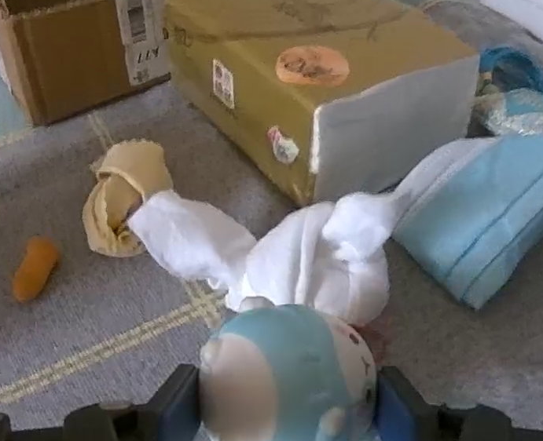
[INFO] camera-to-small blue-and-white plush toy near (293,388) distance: 12.5cm.
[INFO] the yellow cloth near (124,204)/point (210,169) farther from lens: Point (210,169).
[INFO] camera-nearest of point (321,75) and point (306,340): Point (306,340).
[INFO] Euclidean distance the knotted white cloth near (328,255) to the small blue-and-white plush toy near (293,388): 8.0cm.
